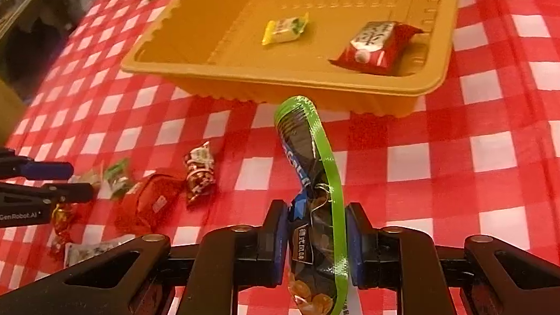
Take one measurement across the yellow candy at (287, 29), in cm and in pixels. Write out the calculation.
True size: about 4.2 cm
Opposite edges: (263, 34), (305, 27)
Size in pixels = sqrt((305 - 263)^2 + (34 - 27)^2) = 43 px
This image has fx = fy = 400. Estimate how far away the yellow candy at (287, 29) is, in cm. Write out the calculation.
Distance = focal length * true size / size in pixels = 400 * 4.2 / 43 = 39.1 cm
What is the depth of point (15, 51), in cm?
106.2
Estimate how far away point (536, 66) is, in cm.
26.4
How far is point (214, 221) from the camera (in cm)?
27.6
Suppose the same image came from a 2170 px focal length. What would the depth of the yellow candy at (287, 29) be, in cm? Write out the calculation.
Distance = focal length * true size / size in pixels = 2170 * 4.2 / 43 = 212.0 cm
